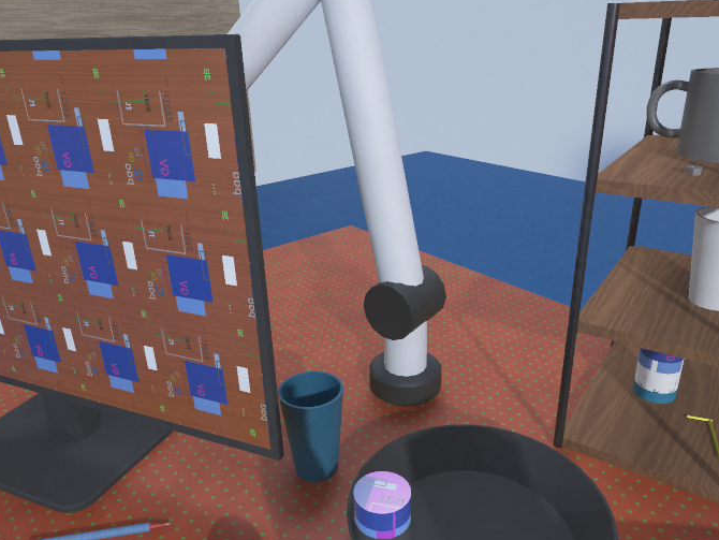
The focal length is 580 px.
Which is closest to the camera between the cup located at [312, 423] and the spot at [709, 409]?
the cup located at [312, 423]
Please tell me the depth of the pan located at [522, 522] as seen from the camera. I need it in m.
roughly 0.566 metres
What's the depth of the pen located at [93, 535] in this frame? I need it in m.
roughly 0.566 metres
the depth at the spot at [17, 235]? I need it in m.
roughly 0.590 metres
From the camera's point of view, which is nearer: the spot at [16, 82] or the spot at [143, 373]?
the spot at [16, 82]
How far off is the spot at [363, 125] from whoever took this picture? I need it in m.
roughly 0.660 metres
